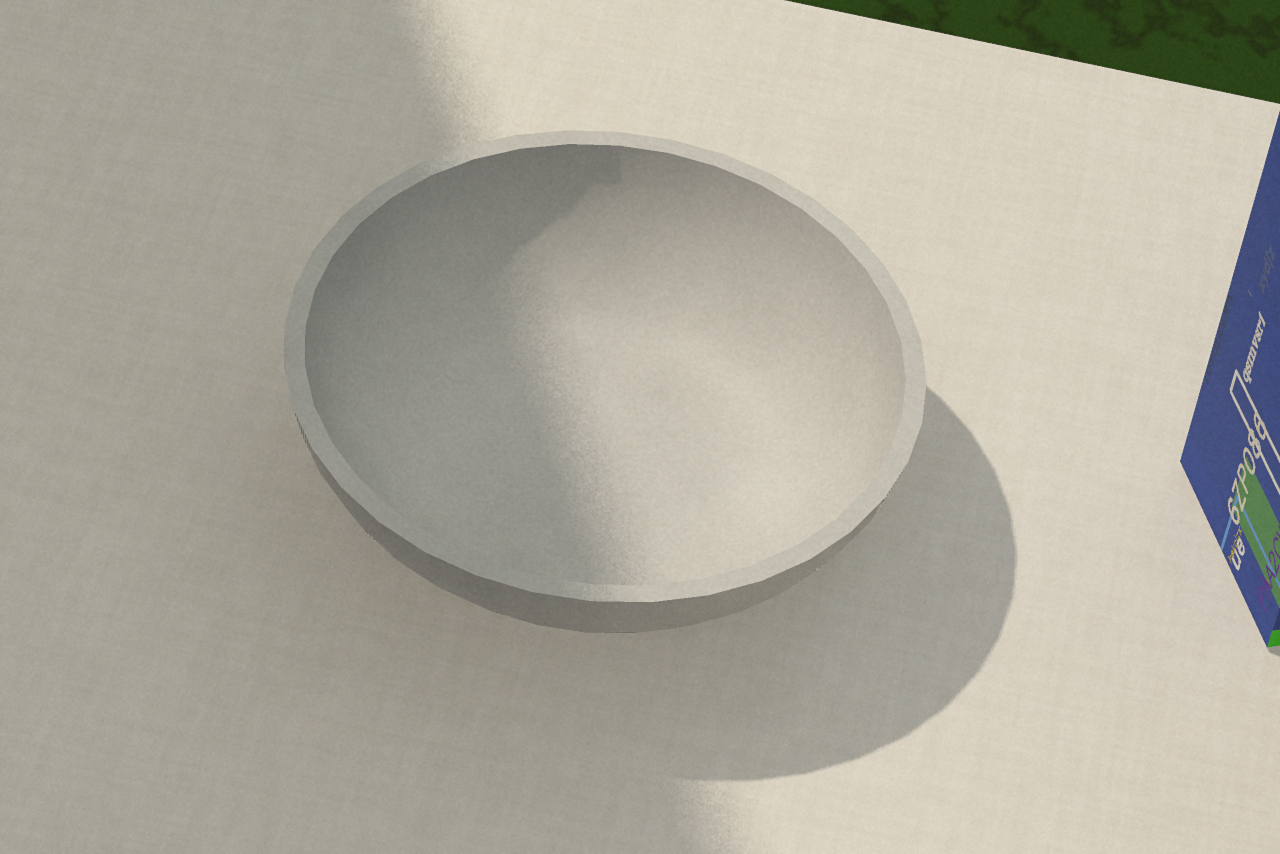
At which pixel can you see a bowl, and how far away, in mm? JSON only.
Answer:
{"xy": [603, 378], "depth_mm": 592}

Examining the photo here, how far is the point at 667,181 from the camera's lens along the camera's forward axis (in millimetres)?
595

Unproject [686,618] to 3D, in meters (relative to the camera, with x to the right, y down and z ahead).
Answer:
(0.006, 0.026, 0.540)

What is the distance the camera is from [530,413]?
1.924 feet

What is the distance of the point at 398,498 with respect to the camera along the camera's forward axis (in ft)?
1.863

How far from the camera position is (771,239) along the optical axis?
591 mm

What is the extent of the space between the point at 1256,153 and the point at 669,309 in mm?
111

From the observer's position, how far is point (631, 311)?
1.964 ft

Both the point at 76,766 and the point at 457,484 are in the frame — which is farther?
the point at 457,484

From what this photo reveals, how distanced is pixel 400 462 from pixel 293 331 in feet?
0.091

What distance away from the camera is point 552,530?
0.571m

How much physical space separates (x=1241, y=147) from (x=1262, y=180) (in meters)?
0.096

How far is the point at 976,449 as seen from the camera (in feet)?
1.951

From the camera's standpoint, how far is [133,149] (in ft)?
2.042

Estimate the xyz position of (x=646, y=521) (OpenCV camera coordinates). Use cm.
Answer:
(0.1, 1.4, 57.4)

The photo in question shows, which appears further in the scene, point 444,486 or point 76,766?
point 444,486

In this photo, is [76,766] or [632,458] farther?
[632,458]

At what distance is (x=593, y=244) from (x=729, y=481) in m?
0.045
